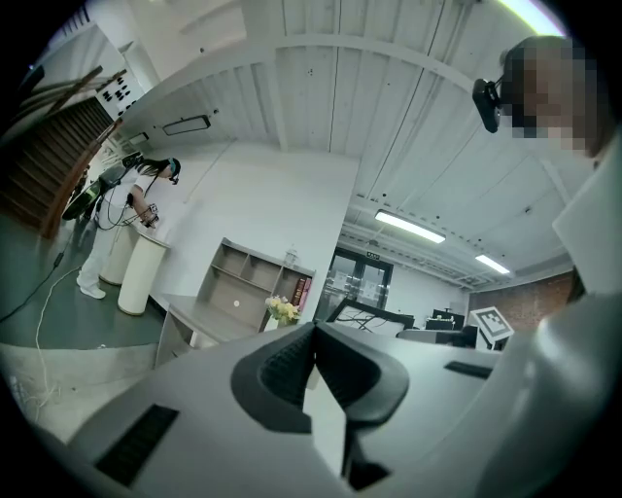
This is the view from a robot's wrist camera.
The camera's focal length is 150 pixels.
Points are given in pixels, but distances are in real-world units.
Query: Pixel (358,186) from pixel (423,312), distance? Answer in a sentence.
Result: Taking depth into account, pixel (358,186) and pixel (423,312) are 382 centimetres apart.
Query: Depth estimate for pixel (423,312), please. Answer in a sentence.
Result: From the look of it, pixel (423,312) is 331 centimetres from the camera.
Query: Depth reading at pixel (401,165)? Answer in a sentence.
Result: Pixel (401,165) has a depth from the camera of 152 centimetres.
Query: which is nearer, pixel (394,126) or pixel (350,268)
Answer in a sentence.
Result: In the comparison between pixel (394,126) and pixel (350,268), the closer to the camera is pixel (394,126).
Query: how much further back is pixel (323,143) compared to pixel (325,275)
Answer in a sentence.
Result: Taking pixel (325,275) as the reference, pixel (323,143) is farther away by 43 centimetres.
Query: Give the depth of pixel (358,186) relative to the camera. Answer in a sentence.
Result: Pixel (358,186) is at a depth of 212 centimetres.
Query: What is the direct line distance between pixel (401,165) and pixel (350,268)? Answer in a sentence.
Result: The actual distance between pixel (401,165) and pixel (350,268) is close to 279 centimetres.
